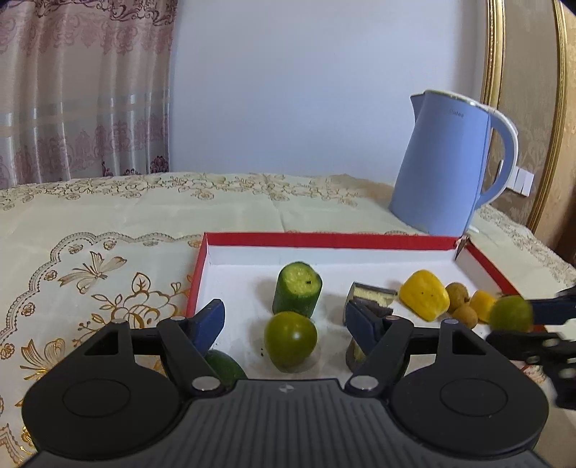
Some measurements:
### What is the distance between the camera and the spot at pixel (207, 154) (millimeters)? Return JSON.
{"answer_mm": 1115}

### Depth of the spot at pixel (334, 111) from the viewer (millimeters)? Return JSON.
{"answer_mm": 915}

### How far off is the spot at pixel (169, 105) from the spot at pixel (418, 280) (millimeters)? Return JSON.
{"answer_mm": 1230}

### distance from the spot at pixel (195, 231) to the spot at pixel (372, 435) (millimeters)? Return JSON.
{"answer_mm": 303}

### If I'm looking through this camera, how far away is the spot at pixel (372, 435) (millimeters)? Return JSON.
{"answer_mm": 42}

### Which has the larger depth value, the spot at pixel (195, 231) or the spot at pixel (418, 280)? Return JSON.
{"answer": "spot at pixel (195, 231)"}

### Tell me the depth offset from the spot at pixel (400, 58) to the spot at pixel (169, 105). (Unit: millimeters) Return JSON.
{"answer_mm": 299}

